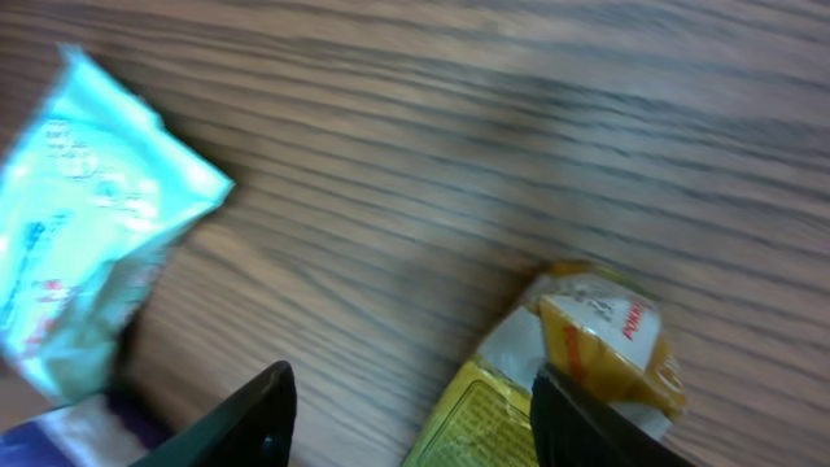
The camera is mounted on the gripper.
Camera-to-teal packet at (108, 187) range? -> 14.7 centimeters
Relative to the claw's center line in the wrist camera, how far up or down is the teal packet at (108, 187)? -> up by 2.4 centimeters
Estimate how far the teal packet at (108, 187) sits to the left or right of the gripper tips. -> left by 10.7 centimeters
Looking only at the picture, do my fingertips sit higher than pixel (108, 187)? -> no
